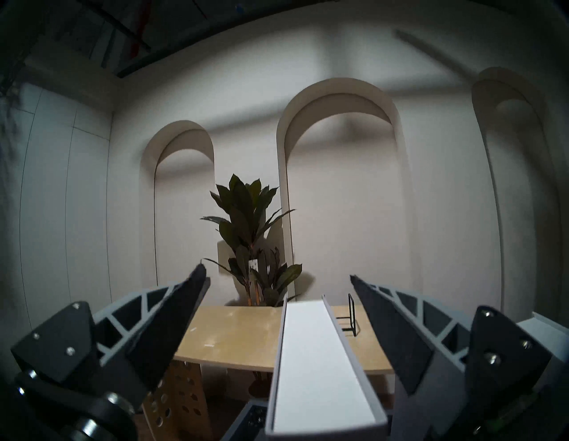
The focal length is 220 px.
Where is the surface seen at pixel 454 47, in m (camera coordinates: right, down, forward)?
(1.205, -1.202, 1.131)

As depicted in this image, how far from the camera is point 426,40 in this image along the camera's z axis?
1.193m

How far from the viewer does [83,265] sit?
156.9 cm

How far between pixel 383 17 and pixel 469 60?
2.255 feet

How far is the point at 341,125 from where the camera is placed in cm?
151.4

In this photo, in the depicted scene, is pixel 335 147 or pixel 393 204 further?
pixel 335 147

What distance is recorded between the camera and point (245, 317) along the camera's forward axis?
3.627ft

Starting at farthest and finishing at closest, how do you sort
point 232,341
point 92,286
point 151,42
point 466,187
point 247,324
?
point 151,42 > point 92,286 > point 466,187 > point 247,324 > point 232,341

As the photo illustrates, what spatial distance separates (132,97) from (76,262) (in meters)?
1.626

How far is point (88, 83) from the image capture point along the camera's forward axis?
1.582 m

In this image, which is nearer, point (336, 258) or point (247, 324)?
point (247, 324)

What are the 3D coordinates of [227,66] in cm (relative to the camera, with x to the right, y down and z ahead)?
(-43.5, -123.8, 160.7)

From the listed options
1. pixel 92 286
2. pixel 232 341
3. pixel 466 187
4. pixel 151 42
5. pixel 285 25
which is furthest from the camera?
pixel 151 42

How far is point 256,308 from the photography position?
1243 mm

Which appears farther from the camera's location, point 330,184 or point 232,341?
point 330,184

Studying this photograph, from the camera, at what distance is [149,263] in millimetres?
1825

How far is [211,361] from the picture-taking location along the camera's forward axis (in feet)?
2.301

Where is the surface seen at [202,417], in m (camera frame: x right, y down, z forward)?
(-0.440, 1.099, 1.009)

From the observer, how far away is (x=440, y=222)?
114.2cm

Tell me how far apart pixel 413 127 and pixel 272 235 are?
43.25 inches

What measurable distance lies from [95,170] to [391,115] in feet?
8.163

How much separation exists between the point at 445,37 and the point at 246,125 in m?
1.587

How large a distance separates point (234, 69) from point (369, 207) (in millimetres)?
1472
